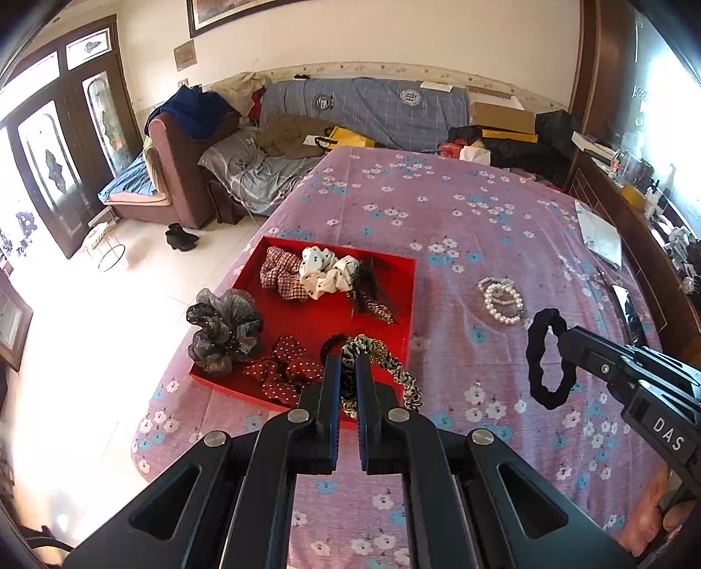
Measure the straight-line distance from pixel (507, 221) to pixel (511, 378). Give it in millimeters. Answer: Just about 359 millimeters.
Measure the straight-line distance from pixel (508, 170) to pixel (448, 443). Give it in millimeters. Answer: Just about 1453 millimeters.
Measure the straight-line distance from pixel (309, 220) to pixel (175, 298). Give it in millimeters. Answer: Just about 1329 millimeters.
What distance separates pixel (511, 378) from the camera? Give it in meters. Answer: I'd say 0.288 meters.
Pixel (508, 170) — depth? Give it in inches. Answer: I'd say 43.1 inches.
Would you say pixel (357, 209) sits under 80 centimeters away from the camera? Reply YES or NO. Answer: YES.
